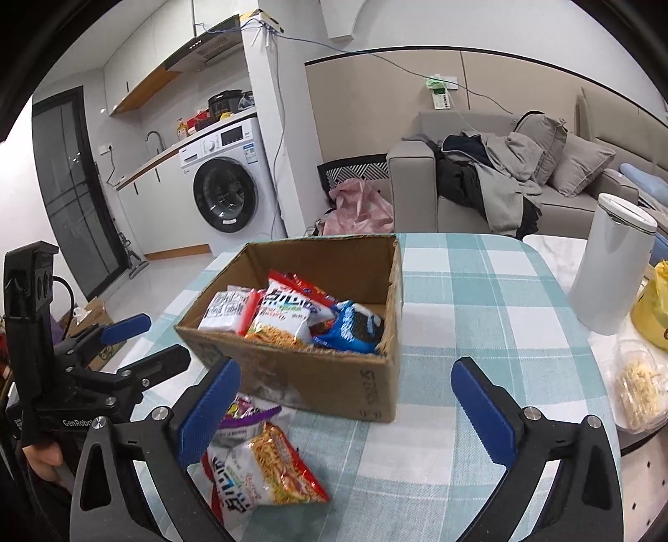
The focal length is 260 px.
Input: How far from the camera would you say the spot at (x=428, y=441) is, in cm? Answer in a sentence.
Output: The distance between the lens and the spot at (x=428, y=441) is 18 cm.
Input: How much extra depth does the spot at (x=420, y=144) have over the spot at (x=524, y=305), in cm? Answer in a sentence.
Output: From the viewpoint, the spot at (x=420, y=144) is farther than the spot at (x=524, y=305) by approximately 86 cm.
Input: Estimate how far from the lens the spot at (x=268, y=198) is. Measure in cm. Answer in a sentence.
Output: Seen from the camera, the spot at (x=268, y=198) lies at a depth of 133 cm.
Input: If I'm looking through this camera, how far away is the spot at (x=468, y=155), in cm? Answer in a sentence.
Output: The range from the camera to the spot at (x=468, y=155) is 96 cm.
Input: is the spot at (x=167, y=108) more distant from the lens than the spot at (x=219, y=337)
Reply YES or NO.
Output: YES.
